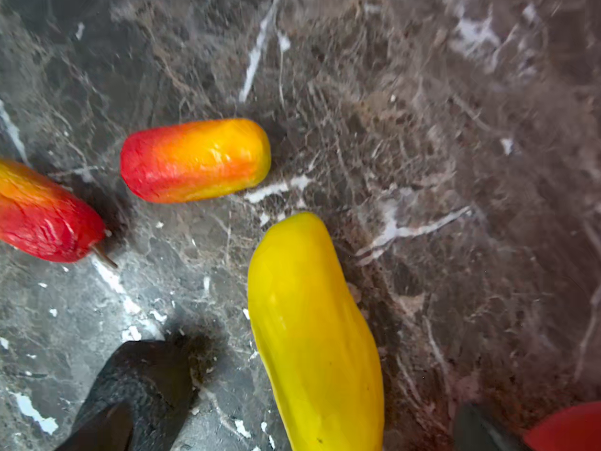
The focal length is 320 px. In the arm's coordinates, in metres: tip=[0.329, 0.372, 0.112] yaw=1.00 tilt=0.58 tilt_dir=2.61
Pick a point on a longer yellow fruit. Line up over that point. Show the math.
Longer yellow fruit: pixel (315, 341)
Going straight down, the gripper lands at: (290, 371)
Gap right in the image ≈ 0.010 m
Gap up in the image ≈ 0.011 m
Image right, in the arm's axes = (cos(yaw), sin(yaw)) = (cos(1.00), sin(1.00)) = (0.540, 0.841)
Image up, in the arm's axes = (-sin(yaw), cos(yaw)) = (-0.841, 0.540)
Move = gap right × image right + gap up × image up = 0.010 × (0.540, 0.841) + 0.011 × (-0.841, 0.540) = (-0.004, 0.014) m
Goal = tip + move = (0.329, 0.372) + (-0.004, 0.014) = (0.325, 0.386) m
Length of the move = √((-0.004)² + 0.014²) = 0.015 m
Lined up before the move (within 0.02 m)? 0.015 < 0.02, so yes
